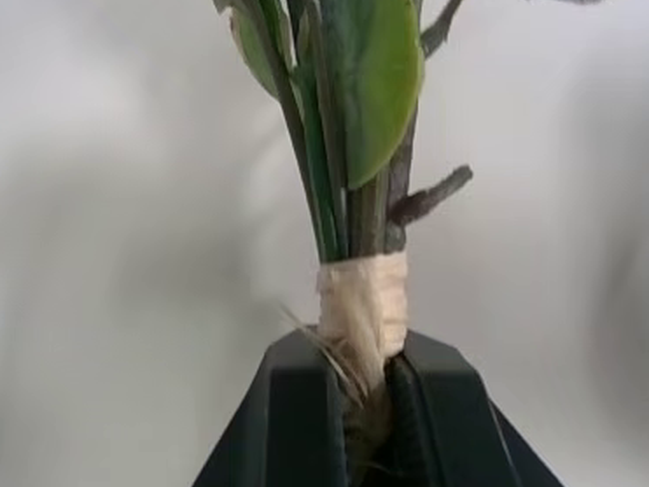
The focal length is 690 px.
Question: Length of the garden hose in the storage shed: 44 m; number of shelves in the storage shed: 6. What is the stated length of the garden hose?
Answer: The stated length of the garden hose is 44 m.

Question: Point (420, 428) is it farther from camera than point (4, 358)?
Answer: nope

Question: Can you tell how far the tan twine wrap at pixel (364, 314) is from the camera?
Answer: 3.3 inches or so.

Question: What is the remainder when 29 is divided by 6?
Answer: The remainder when 29 is divided by 6 is 5.

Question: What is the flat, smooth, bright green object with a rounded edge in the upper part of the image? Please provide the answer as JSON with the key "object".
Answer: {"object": "leaf"}

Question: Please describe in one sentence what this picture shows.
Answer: A dark two-jawed gripper holds a bundle of green and brownish plant stems, bound with a pale wrapping, against a blurred whitish background.

